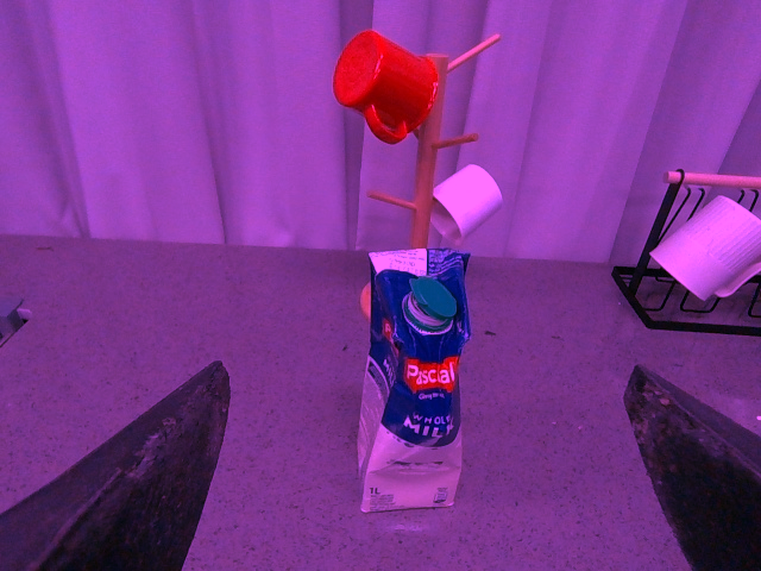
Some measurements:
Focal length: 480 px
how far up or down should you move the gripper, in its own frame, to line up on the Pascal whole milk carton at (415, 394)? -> 122 mm down.
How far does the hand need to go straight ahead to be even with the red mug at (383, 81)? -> 352 mm.
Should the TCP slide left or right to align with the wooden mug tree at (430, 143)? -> Right.
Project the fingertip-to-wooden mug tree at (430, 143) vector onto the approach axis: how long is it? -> 408 mm.
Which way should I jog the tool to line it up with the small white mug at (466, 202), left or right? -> Right.
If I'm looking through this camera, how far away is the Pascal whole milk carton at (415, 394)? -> 277 mm.
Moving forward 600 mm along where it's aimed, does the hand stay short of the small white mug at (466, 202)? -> Nope.
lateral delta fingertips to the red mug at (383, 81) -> 7 mm to the left.
